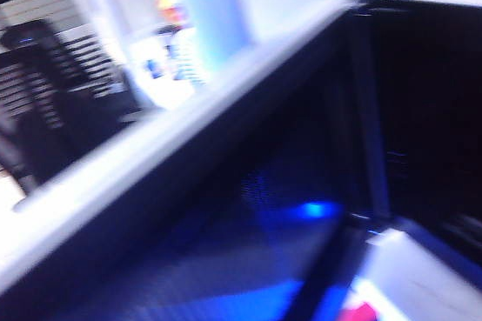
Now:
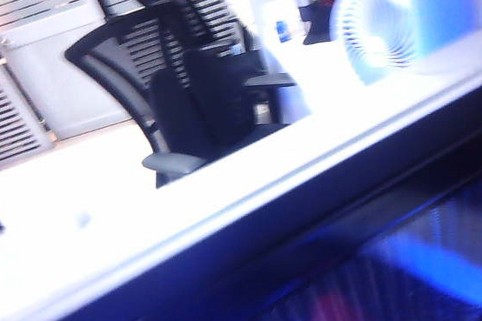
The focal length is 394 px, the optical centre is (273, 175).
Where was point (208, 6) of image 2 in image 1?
[82, 47]
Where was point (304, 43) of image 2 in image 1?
[175, 78]
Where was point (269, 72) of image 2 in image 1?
[143, 108]
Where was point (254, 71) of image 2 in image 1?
[132, 108]
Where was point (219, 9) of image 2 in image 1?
[94, 50]
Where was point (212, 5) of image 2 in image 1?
[86, 46]
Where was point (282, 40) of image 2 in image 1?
[154, 76]
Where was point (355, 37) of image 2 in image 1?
[196, 73]
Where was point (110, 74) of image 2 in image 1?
out of view
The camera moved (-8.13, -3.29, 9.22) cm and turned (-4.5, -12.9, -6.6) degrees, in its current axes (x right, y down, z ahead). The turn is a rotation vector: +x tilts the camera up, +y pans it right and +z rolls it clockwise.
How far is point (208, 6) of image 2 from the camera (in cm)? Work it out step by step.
Same point in image 1: (82, 47)
Lens distortion: small
With the camera's turn undone = (82, 47) rotated by (4.5, 12.9, 6.6) degrees = (195, 7)
Shift in x = 195 - 208 = -13 px
Pixels from centre = 195 - 273 = -78 px
Depth = (focal length * move right - pixels from centre * move ahead) / shift = (394 * (-8.13) - (-78) * 9.22) / (-13) = (-3203.22 - (-719.16)) / (-13) = -2484.06 / (-13) = 191.1 cm
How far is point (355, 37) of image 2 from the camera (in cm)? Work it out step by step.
Same point in image 1: (196, 73)
Lens distortion: small
With the camera's turn undone = (196, 73) rotated by (4.5, 12.9, 6.6) degrees = (299, 38)
Shift in x = 299 - 355 = -56 px
Pixels from centre = 299 - 273 = 26 px
Depth = (focal length * move right - pixels from centre * move ahead) / shift = (394 * (-8.13) - 26 * 9.22) / (-56) = (-3203.22 - 239.72) / (-56) = -3442.94 / (-56) = 61.5 cm
